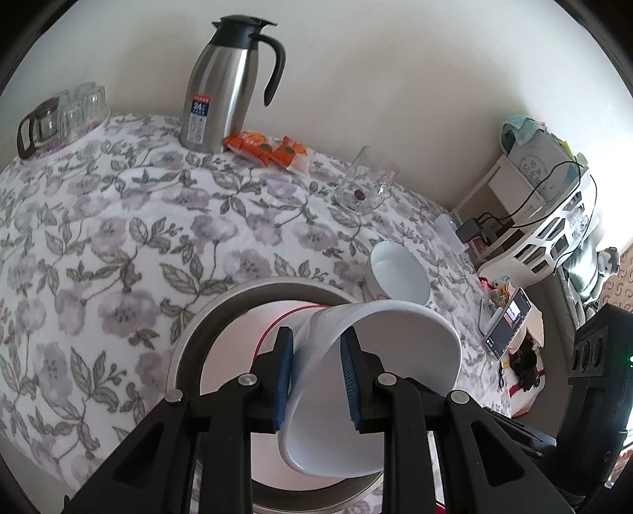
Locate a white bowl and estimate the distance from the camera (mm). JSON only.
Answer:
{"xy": [415, 342], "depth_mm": 142}

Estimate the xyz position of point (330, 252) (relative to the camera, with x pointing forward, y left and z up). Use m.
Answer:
(0.373, -0.022, 0.029)

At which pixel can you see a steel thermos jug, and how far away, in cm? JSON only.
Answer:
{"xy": [222, 87], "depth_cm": 29.4}

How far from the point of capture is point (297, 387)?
0.087 metres

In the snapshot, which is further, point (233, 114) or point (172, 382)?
point (233, 114)

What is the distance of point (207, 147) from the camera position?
378 millimetres

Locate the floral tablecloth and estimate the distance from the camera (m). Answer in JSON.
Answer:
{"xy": [119, 237], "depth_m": 0.239}

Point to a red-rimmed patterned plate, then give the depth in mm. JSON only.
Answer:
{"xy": [234, 344], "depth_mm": 189}

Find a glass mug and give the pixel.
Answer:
[364, 186]

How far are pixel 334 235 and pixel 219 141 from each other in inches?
10.99

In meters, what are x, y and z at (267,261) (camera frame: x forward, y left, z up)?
(0.318, 0.064, 0.014)

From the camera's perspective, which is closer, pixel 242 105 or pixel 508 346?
pixel 242 105

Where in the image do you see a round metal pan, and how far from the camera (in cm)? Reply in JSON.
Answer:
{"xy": [190, 336], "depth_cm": 17.5}

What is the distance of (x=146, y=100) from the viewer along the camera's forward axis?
0.371 metres

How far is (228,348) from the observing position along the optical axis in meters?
0.185

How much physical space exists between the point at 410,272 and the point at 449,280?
0.179 m

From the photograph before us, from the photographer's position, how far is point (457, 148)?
1.804ft

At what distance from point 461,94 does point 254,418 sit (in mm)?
727

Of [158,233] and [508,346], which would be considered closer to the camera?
[158,233]

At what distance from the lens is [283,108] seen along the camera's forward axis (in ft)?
1.532

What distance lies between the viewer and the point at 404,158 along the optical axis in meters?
0.588

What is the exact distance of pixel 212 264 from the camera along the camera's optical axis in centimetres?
28.2

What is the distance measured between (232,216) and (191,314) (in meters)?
0.160
